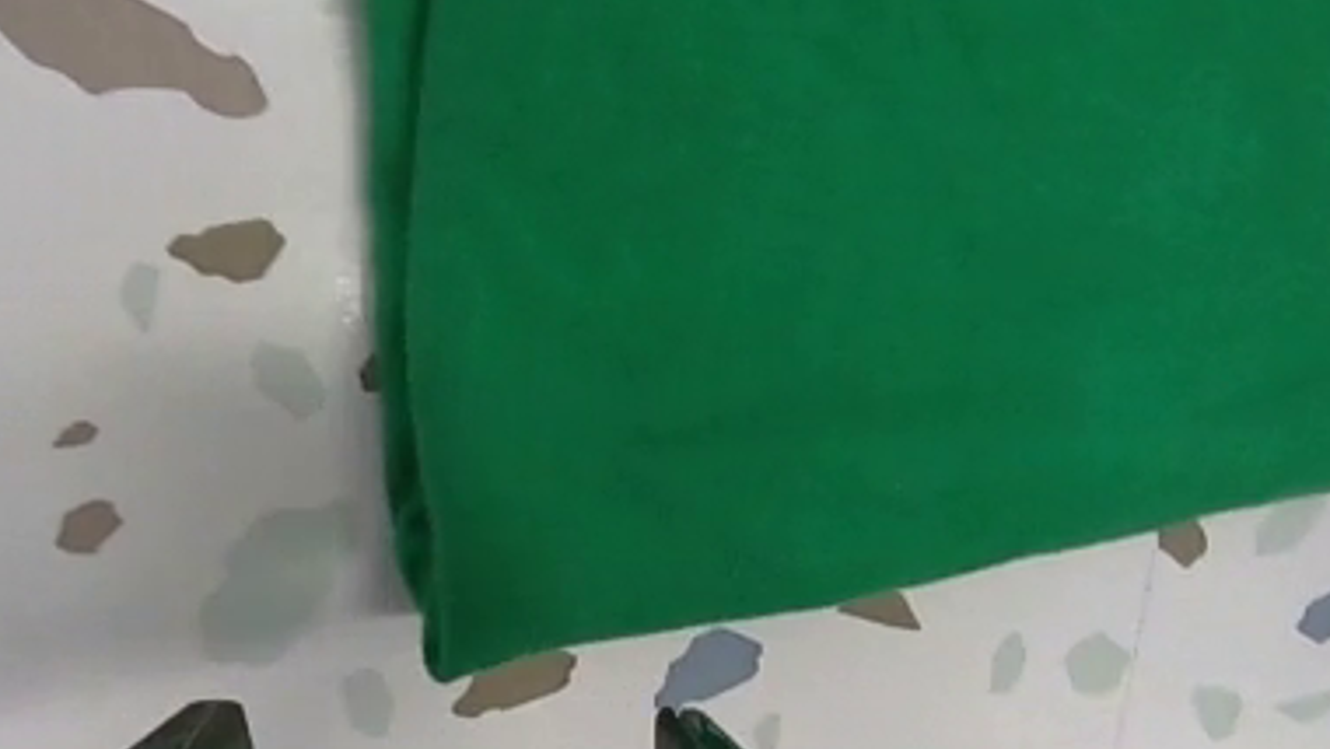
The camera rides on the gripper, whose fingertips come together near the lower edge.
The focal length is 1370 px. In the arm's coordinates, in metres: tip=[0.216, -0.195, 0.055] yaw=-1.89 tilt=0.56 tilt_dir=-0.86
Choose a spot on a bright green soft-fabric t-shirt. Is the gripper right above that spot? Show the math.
Bright green soft-fabric t-shirt: at (978, 110)
Going straight down, the gripper lands at: (359, 568)
Error right in the image ≈ 0.084 m
Error up in the image ≈ 0.061 m
Image right, in the arm's axes = (cos(yaw), sin(yaw)) = (cos(-1.89), sin(-1.89)) = (-0.314, -0.949)
Image up, in the arm's axes = (-sin(yaw), cos(yaw)) = (0.949, -0.314)
Move = error right × image right + error up × image up = 0.084 × (-0.314, -0.949) + 0.061 × (0.949, -0.314) = (0.032, -0.099) m
New position = tip + move = (0.216, -0.195) + (0.032, -0.099) = (0.248, -0.294) m
Length of the move = √(0.032² + (-0.099)²) = 0.104 m
Lined up (within 0.02 m)? 0.104 ≥ 0.02, so no
